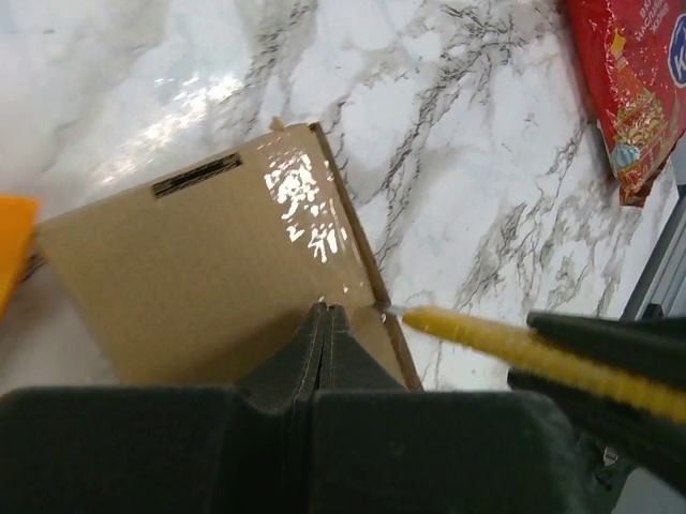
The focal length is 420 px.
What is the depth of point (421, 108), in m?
0.256
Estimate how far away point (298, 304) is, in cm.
14.7
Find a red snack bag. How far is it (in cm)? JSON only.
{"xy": [629, 40], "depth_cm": 33.7}
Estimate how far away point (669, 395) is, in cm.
9.6
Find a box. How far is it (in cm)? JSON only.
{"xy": [194, 270], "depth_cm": 12.9}
